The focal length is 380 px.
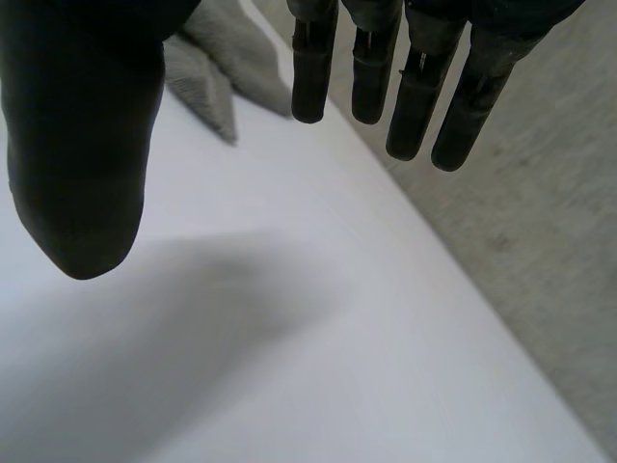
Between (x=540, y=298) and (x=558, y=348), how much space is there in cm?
7.4

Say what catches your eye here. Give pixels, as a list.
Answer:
- towel (208,71)

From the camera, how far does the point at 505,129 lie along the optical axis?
55.9cm

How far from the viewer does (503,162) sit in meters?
0.564

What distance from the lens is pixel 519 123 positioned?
1.795 feet

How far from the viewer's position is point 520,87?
0.543 m

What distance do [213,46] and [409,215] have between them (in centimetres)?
37.4

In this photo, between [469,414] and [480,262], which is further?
[480,262]

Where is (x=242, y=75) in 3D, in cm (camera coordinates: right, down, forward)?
(-8.4, -20.4, 50.6)

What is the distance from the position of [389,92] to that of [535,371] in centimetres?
49.1

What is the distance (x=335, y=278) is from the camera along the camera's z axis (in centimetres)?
37.7

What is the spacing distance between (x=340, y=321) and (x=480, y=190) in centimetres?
36.9

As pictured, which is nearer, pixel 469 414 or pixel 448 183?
pixel 469 414

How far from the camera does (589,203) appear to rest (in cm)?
50.6

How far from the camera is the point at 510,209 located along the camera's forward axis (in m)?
0.563

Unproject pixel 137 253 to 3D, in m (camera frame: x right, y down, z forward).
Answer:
(-0.113, 0.017, 0.255)

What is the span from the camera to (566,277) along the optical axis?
528 millimetres

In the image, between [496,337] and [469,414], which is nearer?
[469,414]
